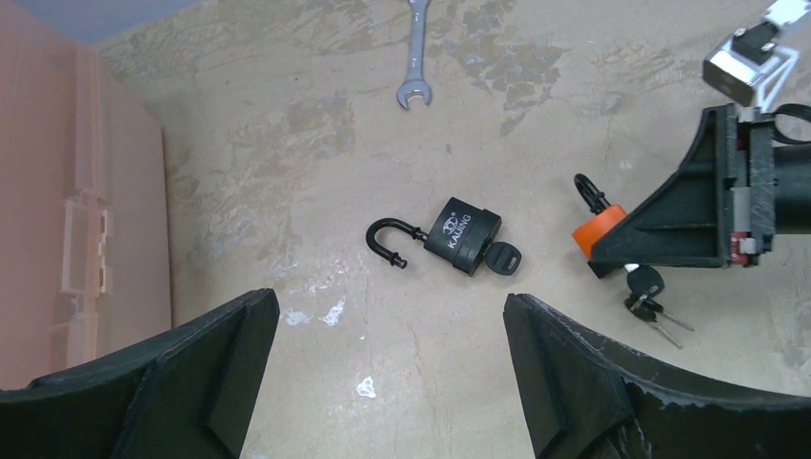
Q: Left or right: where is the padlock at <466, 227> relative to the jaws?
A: right
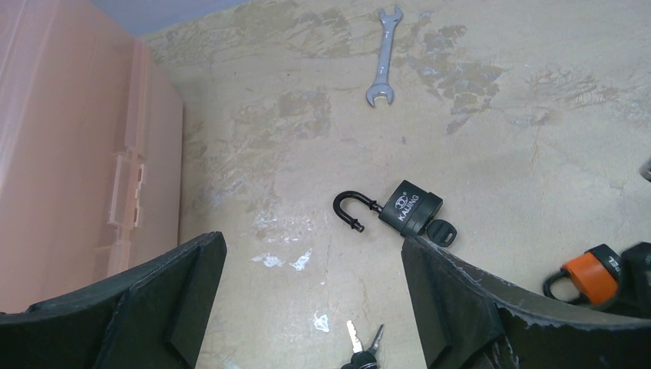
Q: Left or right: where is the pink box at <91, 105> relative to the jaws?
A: left
